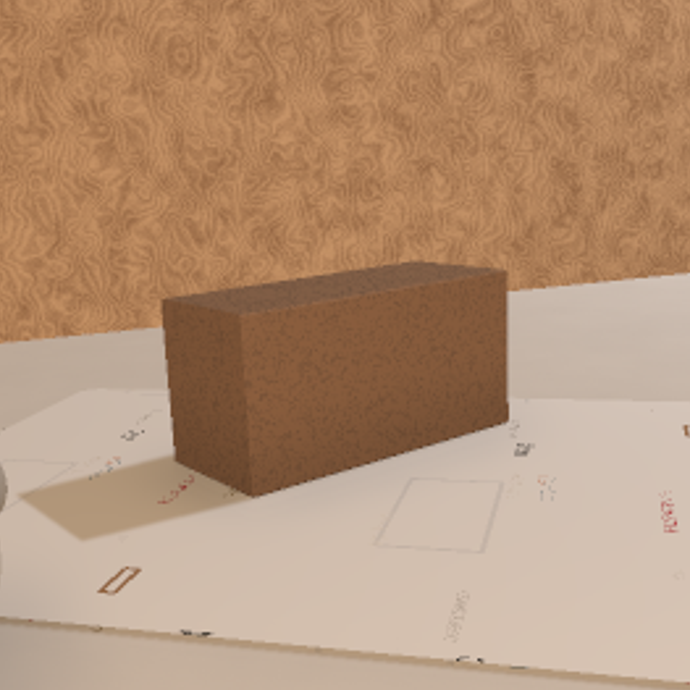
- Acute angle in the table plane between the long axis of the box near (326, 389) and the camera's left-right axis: 38 degrees
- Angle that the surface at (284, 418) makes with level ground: 90 degrees
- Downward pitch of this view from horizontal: 12 degrees
